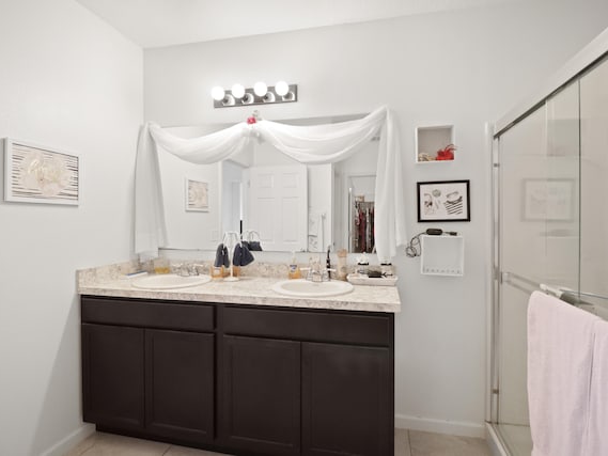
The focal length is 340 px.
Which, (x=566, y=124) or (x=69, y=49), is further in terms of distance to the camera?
(x=69, y=49)

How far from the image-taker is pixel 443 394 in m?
2.10

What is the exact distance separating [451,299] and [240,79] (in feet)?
6.63

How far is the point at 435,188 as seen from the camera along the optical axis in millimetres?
2082

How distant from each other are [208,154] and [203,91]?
50 centimetres

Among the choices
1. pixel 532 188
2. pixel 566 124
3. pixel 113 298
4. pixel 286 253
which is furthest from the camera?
pixel 286 253

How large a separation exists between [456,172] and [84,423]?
2.69 meters

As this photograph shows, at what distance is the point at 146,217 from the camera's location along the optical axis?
242cm

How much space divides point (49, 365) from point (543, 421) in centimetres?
231

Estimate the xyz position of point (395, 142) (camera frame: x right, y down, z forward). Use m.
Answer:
(0.56, -0.52, 2.07)

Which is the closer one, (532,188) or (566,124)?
(566,124)

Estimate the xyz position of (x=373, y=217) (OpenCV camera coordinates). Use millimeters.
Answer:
(442, -68, 2162)

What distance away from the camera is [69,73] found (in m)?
1.97

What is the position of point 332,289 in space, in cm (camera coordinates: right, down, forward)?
(17, 36, 198)

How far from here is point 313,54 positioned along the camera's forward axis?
7.43 feet

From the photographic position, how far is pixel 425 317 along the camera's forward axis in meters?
2.12

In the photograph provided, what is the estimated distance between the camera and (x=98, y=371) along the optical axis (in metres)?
1.99

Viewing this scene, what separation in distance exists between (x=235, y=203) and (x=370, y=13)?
1.47 metres

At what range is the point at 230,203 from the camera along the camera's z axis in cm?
237

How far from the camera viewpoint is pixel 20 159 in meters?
1.69

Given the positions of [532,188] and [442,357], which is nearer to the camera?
[532,188]

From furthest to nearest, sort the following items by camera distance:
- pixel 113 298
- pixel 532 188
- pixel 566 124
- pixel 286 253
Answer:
pixel 286 253, pixel 113 298, pixel 532 188, pixel 566 124

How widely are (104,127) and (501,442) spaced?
294 centimetres
